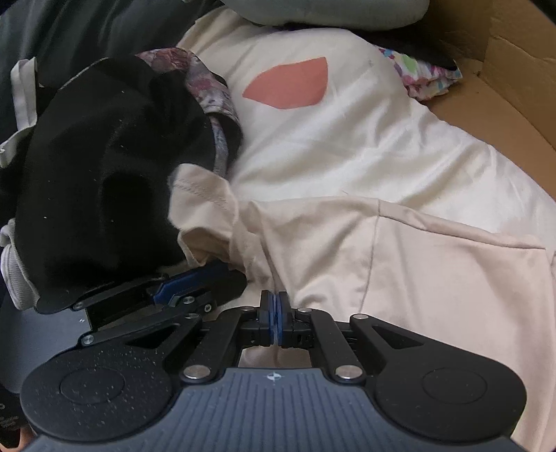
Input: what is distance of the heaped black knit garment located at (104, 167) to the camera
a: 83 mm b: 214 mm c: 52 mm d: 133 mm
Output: d: 133 mm
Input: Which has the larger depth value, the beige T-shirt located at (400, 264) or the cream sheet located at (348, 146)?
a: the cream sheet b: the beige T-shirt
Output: a: the cream sheet
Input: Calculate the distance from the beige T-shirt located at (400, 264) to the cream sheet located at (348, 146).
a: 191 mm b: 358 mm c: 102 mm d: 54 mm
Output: c: 102 mm
